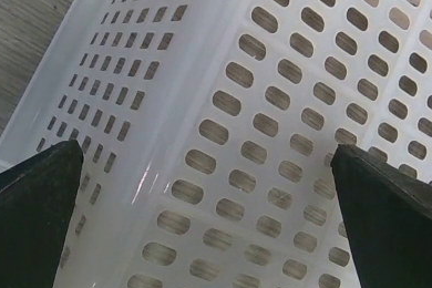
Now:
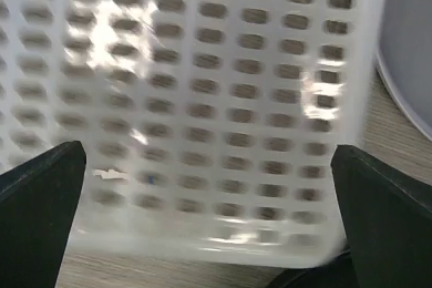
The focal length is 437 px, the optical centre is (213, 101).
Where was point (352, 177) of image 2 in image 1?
on the gripper
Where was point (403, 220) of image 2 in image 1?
on the gripper
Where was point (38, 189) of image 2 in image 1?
on the gripper
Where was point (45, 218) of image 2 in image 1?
on the gripper
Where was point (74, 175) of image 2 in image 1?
on the gripper
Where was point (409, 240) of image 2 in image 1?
on the gripper
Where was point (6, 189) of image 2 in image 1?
on the gripper
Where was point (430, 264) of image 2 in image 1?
on the gripper
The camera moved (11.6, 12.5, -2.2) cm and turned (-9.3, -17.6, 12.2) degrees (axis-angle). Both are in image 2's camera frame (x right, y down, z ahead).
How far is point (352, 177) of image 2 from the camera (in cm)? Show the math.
Same point in image 1: it moves with the camera, so can't triangulate
Depth ≈ 12.9 cm
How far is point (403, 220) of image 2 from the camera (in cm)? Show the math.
Same point in image 1: it moves with the camera, so can't triangulate
Depth ≈ 9.5 cm
